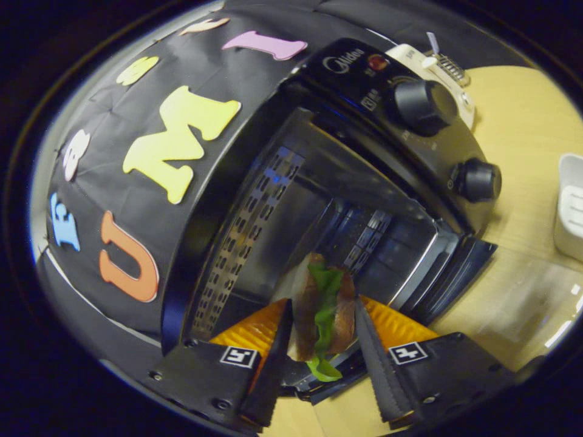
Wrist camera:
Estimate how far the point at <206, 106> lies from the point at <238, 123> in the physical scene. Answer in m. Leave out the unit.

0.134

please estimate depth for the point at <221, 89>
Answer in m. Leave out the unit.

0.422

What's the distance to the point at <382, 354> from the camera position? Answer in m. Leave out the unit.

0.059

Determine whether the point at <168, 185> is located at a distance greater than 1.2m from the camera. (Y/N)

N

If I'm looking through this camera, how far away is the point at <238, 123>? Answer in m. Leave out the unit.

0.451

